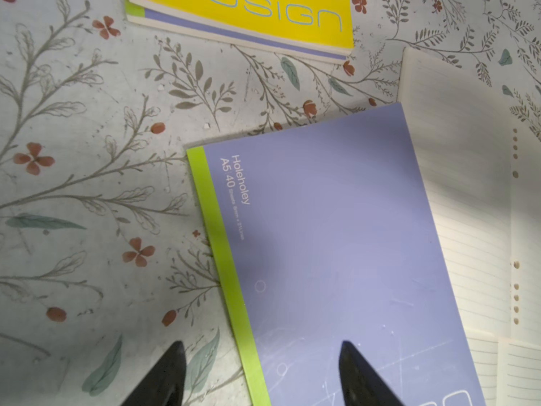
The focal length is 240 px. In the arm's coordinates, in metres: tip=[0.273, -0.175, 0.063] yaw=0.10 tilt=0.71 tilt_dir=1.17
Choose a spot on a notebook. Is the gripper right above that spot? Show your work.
Notebook: at (336, 243)
Where the gripper would land: (229, 322)
Error right in the picture ≈ 0.071 m
Error up in the picture ≈ 0.043 m
Picture right, in the arm's axes = (cos(yaw), sin(yaw)) = (cos(0.10), sin(0.10)) = (0.995, 0.100)
Picture up, in the arm's axes = (-sin(yaw), cos(yaw)) = (-0.100, 0.995)
Move = error right · picture right + error up · picture up = 0.071 · (0.995, 0.100) + 0.043 · (-0.100, 0.995) = (0.066, 0.050) m
New position = tip + move = (0.273, -0.175) + (0.066, 0.050) = (0.339, -0.125) m
Length of the move = √(0.066² + 0.050²) = 0.083 m
Lined up (within 0.02 m)? 0.083 ≥ 0.02, so no
